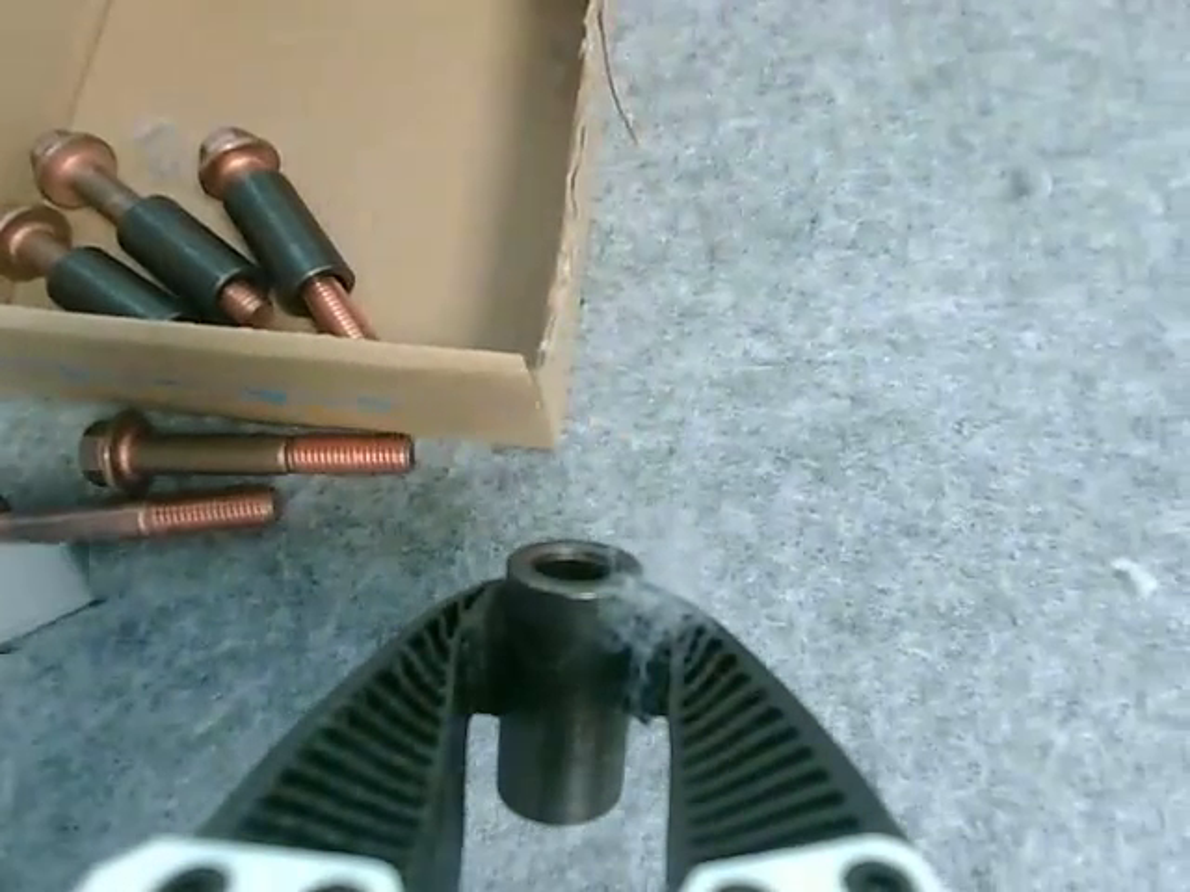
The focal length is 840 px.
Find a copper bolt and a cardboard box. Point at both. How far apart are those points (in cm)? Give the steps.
Copper bolt: pixel (121, 450), depth ≈ 19.5 cm
Cardboard box: pixel (428, 121), depth ≈ 22.6 cm
Gap in the image plane ≈ 10.9 cm
Depth gap = 22.6 - 19.5 = 3.1 cm
Distance = sqrt(gap in the image plane^2 + depth gap^2) = sqrt(10.9^2 + 3.1^2) = 11.3 cm
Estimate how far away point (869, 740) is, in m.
0.183
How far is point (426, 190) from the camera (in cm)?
22.0
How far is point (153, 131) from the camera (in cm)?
22.9
